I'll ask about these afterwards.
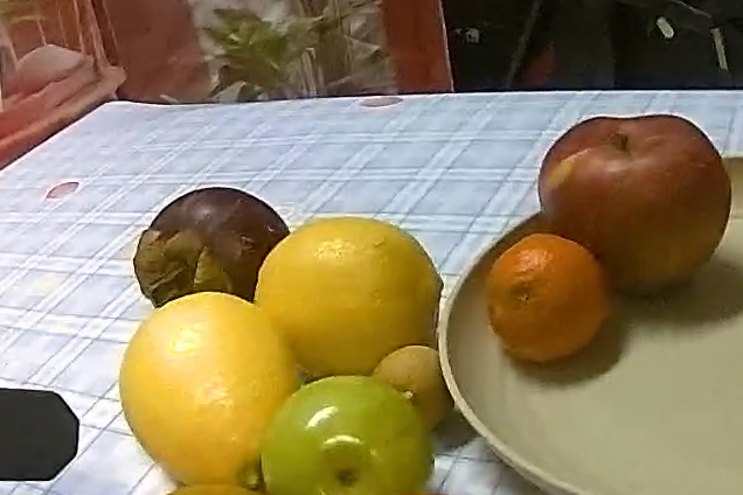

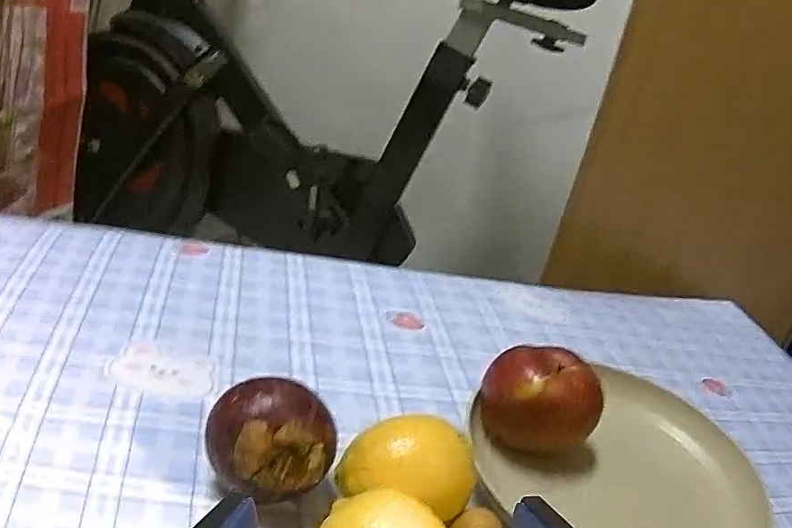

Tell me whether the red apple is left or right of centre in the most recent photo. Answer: Right.
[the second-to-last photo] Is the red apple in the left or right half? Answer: Right.
